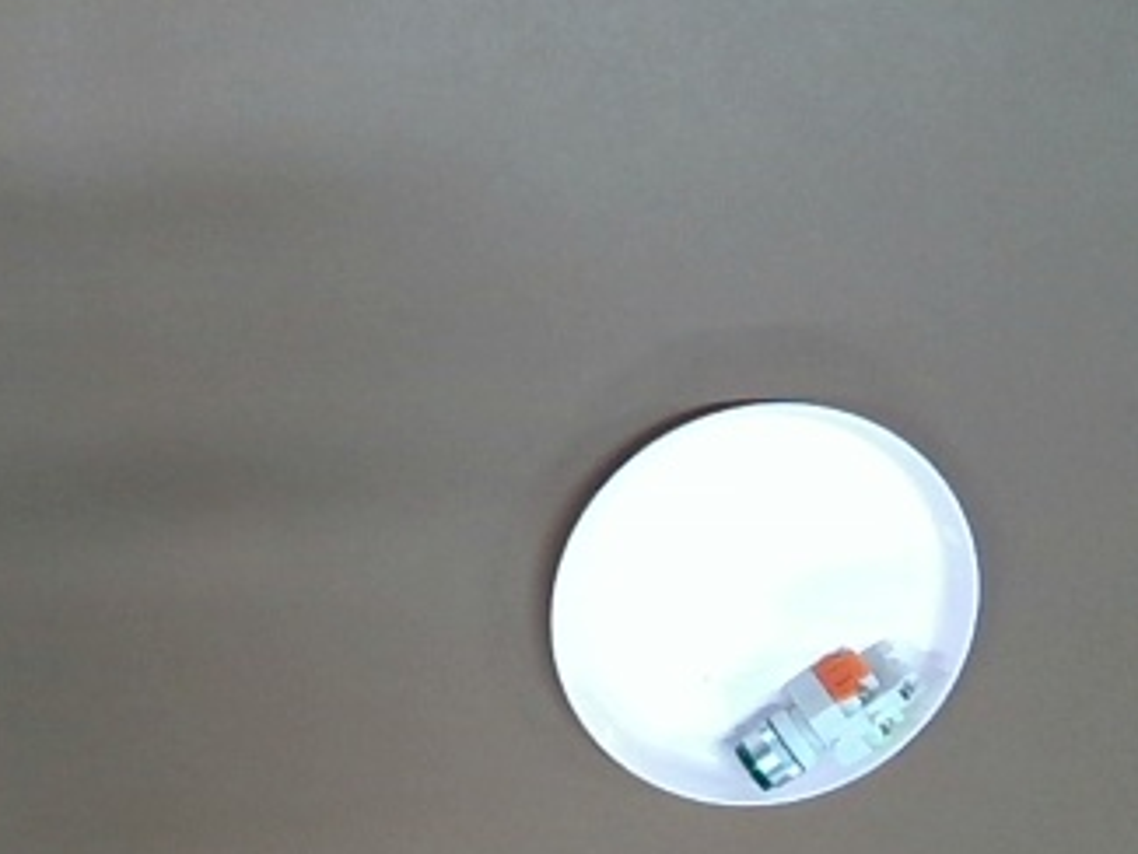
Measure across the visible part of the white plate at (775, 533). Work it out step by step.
Physical span ≈ 18.6 cm
Edge pixels: (554, 603), (978, 603)
Apparent span = 978 - 554 = 424 px
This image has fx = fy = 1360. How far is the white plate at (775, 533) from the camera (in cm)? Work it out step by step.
Distance = focal length * physical span / apparent span = 1360 * 18.6 / 424 = 59.7 cm
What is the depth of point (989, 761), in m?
0.628
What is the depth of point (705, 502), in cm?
58.1
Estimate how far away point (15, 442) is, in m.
0.571
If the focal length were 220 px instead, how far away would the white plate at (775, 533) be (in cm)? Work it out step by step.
Distance = focal length * physical span / apparent span = 220 * 18.6 / 424 = 9.7 cm
